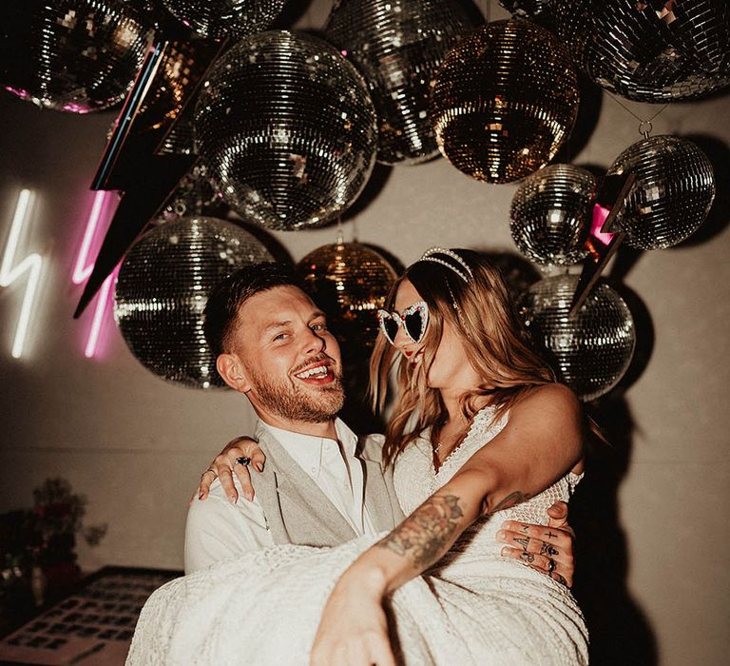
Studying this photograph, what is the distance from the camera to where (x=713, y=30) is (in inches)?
54.8

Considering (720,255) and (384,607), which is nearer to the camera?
(384,607)

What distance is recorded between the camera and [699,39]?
4.63 feet

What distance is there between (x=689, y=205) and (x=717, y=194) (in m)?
1.16

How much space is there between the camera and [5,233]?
412 centimetres

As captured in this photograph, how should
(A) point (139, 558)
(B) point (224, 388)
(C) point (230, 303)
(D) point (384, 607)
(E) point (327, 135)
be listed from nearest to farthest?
(D) point (384, 607)
(E) point (327, 135)
(C) point (230, 303)
(B) point (224, 388)
(A) point (139, 558)

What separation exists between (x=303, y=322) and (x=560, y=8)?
1.34m

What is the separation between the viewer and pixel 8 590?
10.9ft

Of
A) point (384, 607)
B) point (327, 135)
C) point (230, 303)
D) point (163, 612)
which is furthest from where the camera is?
point (230, 303)

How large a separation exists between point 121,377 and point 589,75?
3314 mm

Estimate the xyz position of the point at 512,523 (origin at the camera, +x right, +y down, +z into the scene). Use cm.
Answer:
(44, 56, 167)

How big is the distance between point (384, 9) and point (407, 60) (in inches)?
8.0

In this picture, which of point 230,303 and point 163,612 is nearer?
point 163,612

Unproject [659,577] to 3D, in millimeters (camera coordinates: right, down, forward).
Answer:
(1544, 1284, 2973)

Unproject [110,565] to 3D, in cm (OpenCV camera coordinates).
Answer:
(-170, 155, 378)

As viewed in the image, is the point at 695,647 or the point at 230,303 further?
the point at 695,647

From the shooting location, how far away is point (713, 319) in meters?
2.94

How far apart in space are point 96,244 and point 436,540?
11.8 feet

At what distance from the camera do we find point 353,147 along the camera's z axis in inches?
75.5

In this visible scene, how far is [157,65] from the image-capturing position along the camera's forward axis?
2037mm

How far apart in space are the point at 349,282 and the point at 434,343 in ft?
1.88

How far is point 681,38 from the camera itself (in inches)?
56.4

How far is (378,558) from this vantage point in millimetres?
1054
